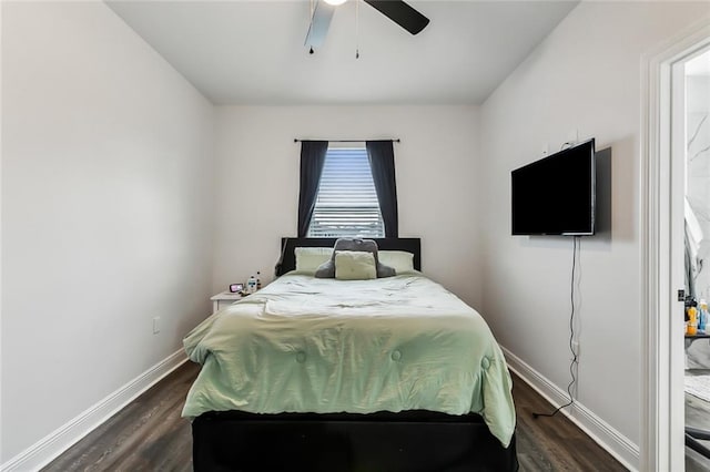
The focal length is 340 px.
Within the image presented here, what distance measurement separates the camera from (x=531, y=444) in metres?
1.88

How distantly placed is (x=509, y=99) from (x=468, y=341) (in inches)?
97.7

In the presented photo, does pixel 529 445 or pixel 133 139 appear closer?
pixel 529 445

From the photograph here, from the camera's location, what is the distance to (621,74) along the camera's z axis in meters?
1.82

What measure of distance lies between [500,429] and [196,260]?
10.1ft

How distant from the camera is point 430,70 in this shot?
9.89 ft

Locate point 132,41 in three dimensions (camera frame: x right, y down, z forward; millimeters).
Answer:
(-1602, -1402, 2449)

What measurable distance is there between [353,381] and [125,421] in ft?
5.24

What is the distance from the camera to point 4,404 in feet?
5.16

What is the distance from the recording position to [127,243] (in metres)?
2.42

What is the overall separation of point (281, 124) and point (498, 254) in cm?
273

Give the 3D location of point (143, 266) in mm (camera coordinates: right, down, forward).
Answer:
(-1620, 234, 2607)

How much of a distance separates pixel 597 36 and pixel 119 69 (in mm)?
3052

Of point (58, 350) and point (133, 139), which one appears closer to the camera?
point (58, 350)

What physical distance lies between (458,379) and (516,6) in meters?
2.29

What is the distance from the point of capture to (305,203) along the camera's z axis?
3.82m

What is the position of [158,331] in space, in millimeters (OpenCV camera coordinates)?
(-1615, 787, 2789)

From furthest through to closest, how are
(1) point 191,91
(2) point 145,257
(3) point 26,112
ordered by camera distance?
(1) point 191,91
(2) point 145,257
(3) point 26,112

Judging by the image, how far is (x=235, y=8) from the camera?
220 centimetres

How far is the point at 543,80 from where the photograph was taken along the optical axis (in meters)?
2.57

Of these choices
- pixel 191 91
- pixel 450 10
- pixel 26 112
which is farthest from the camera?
pixel 191 91

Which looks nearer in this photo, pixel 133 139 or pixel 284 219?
pixel 133 139

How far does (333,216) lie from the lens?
3932mm
